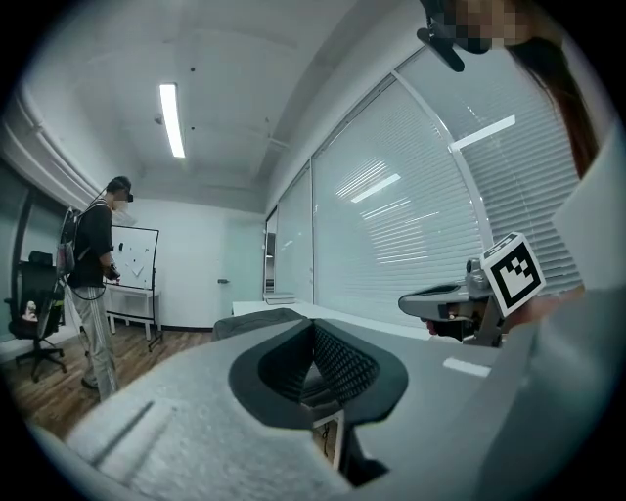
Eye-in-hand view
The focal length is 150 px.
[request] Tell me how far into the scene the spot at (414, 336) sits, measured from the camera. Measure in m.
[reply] 0.439
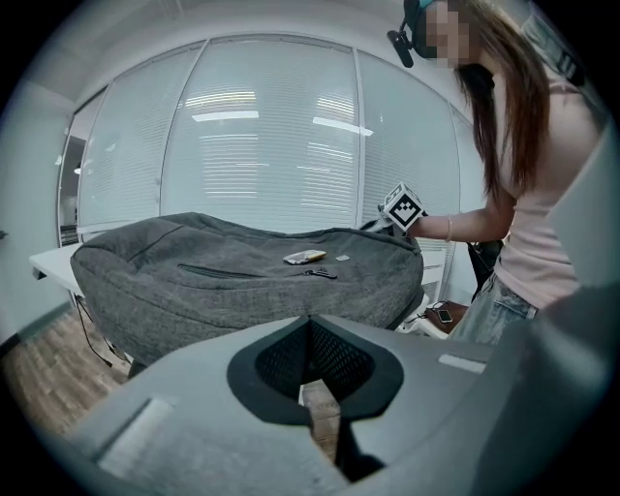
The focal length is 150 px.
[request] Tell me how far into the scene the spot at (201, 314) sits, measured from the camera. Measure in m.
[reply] 0.080
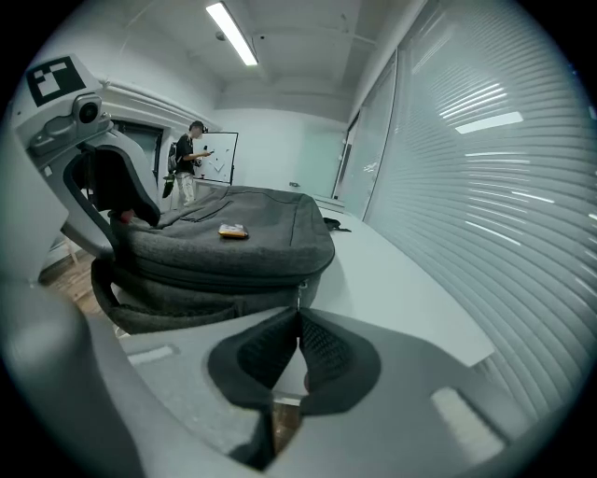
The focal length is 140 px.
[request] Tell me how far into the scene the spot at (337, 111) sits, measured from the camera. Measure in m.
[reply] 2.365
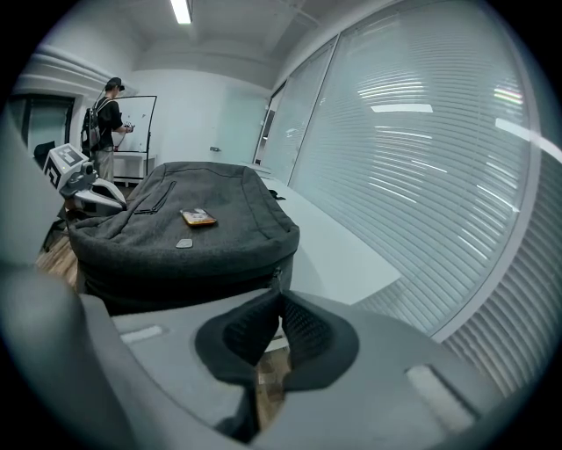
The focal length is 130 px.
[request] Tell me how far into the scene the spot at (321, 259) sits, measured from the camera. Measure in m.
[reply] 0.264
